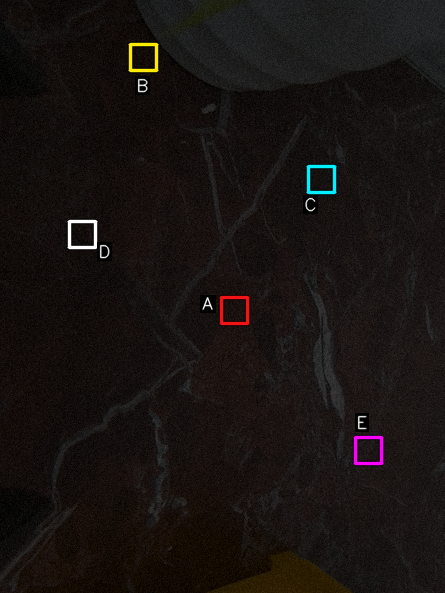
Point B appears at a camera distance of 18.4 centimeters.
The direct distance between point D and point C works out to 14.0 centimeters.
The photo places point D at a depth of 17.4 centimeters.
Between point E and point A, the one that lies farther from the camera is point E.
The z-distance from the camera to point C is 24.5 centimeters.
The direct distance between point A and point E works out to 14.7 centimeters.
